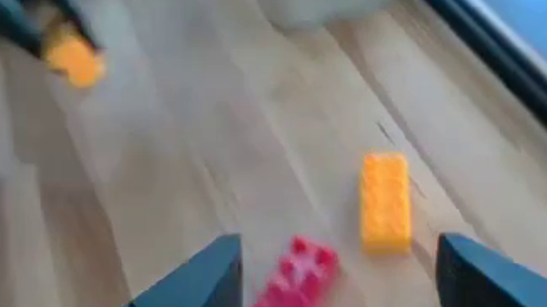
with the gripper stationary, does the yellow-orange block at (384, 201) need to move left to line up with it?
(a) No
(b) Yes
(b) Yes
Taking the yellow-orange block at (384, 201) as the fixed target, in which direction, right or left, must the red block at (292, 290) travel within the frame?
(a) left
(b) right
(b) right
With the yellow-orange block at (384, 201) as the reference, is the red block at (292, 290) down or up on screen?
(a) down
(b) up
(a) down
